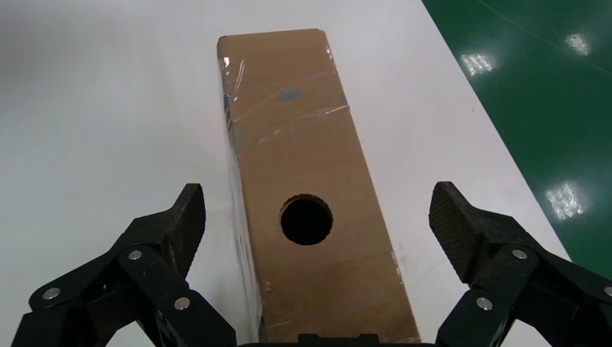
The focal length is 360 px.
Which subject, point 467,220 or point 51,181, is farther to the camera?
point 51,181

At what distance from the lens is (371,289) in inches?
4.85

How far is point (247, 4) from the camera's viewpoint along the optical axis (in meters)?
0.43

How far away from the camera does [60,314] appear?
7.8 centimetres

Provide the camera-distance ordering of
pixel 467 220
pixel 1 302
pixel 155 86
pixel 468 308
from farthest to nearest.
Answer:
pixel 155 86 → pixel 1 302 → pixel 467 220 → pixel 468 308

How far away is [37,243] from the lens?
304 millimetres

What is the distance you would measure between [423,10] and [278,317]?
452 millimetres

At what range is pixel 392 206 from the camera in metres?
0.35

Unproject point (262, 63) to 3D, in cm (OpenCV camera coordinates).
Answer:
(-1.9, -4.7, 15.3)

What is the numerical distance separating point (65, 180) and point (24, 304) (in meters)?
0.11

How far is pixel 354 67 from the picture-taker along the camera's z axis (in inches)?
16.13

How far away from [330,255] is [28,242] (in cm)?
31.1

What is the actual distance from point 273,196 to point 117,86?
0.32 meters

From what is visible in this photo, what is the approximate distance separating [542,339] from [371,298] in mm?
277

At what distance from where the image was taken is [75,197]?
1.059ft

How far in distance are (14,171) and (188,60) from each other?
0.20 metres

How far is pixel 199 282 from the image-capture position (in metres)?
0.30

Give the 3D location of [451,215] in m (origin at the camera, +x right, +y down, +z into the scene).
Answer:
(0.053, 0.015, 0.131)

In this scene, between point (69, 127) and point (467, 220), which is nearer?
point (467, 220)

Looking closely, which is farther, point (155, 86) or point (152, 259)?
point (155, 86)

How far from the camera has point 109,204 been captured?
32.3cm

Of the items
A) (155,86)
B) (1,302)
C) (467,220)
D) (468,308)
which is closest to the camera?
(468,308)

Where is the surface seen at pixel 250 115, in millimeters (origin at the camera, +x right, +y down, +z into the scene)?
(-22, -23, 143)
